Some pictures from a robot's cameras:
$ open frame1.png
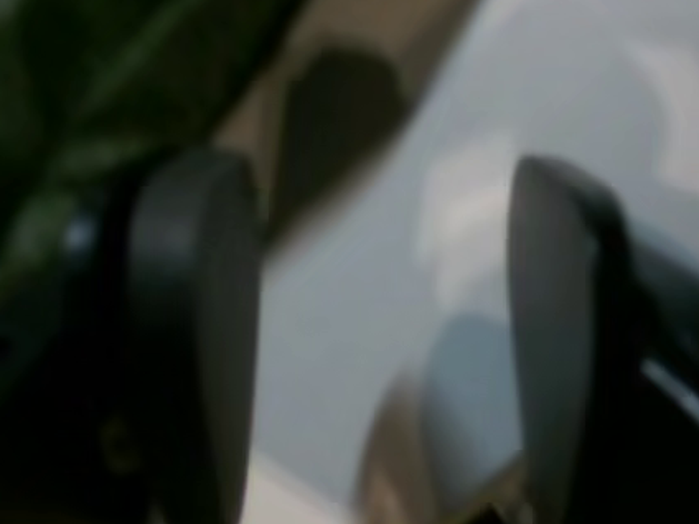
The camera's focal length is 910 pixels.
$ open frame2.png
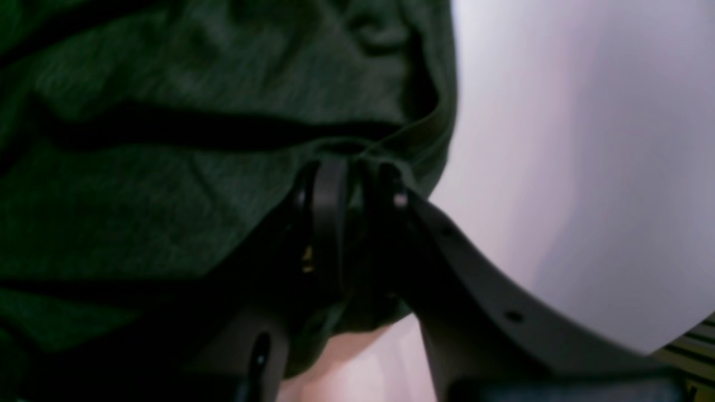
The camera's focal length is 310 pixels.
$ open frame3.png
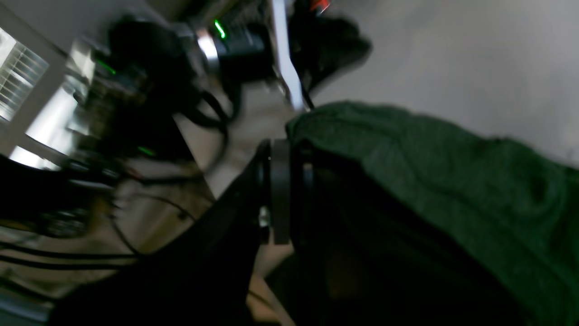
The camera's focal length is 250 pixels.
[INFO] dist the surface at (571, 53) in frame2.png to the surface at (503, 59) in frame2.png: 0.05 meters
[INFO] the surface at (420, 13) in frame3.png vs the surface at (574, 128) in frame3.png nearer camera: the surface at (574, 128) in frame3.png
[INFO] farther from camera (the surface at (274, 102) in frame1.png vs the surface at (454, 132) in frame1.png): the surface at (274, 102) in frame1.png
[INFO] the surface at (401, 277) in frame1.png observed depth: 0.15 meters
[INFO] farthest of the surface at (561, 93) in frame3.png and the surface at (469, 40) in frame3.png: the surface at (469, 40) in frame3.png
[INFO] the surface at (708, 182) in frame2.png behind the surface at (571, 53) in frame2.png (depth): 0.03 meters
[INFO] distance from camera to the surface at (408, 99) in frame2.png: 0.13 meters
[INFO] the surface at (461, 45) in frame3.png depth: 0.28 meters
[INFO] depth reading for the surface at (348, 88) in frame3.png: 0.36 meters
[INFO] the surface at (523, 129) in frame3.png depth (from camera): 0.21 meters
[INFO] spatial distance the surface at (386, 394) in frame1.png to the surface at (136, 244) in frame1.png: 0.08 meters
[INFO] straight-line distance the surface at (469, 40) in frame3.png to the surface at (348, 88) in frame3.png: 0.15 meters
